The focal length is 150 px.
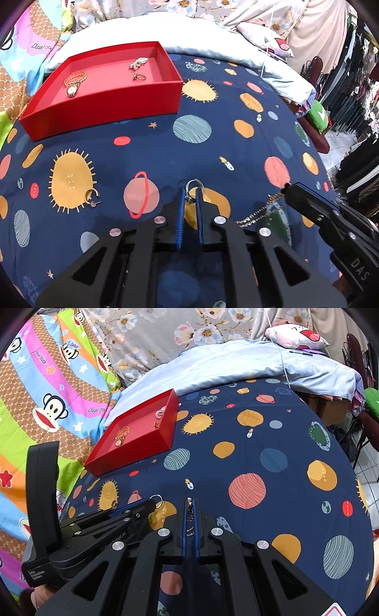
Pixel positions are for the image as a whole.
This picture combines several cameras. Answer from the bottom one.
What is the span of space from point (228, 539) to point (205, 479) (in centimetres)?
13.2

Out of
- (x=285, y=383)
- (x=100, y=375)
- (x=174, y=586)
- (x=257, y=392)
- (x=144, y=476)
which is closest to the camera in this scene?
(x=174, y=586)

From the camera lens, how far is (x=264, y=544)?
6.2cm

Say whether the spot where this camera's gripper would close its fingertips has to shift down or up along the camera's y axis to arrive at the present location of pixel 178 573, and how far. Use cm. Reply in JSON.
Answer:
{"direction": "down", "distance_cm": 7.9}

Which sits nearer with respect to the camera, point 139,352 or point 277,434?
point 277,434

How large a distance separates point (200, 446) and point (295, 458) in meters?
0.154

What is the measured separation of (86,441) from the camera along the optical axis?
0.498 meters

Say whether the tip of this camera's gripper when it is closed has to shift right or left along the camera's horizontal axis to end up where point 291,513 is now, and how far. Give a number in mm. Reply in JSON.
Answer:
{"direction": "right", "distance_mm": 107}

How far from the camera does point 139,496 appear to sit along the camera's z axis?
0.226 metres

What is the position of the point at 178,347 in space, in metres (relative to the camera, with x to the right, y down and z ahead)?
(-0.091, -0.958, 0.886)

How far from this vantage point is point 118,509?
0.159 metres

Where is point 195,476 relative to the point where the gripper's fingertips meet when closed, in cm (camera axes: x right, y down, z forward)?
(0.6, -2.3, 8.2)

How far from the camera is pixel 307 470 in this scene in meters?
0.145

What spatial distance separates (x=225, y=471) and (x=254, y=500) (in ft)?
0.197

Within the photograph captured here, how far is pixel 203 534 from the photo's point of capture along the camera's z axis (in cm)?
7.8

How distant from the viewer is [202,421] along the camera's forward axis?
0.298 meters

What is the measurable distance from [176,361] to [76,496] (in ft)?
3.596

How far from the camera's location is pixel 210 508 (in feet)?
0.558

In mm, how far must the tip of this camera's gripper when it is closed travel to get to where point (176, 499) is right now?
72

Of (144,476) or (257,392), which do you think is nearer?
(144,476)

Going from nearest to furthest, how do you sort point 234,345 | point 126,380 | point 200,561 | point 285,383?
point 200,561, point 285,383, point 234,345, point 126,380

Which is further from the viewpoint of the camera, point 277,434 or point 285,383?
point 285,383

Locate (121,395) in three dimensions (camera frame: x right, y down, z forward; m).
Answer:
(-0.462, -0.490, 0.830)

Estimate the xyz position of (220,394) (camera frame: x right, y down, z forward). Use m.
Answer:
(0.081, -0.200, 0.363)

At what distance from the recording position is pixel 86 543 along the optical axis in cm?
7.3

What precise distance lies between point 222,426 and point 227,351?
83.7cm

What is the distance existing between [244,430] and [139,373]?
1.265 m
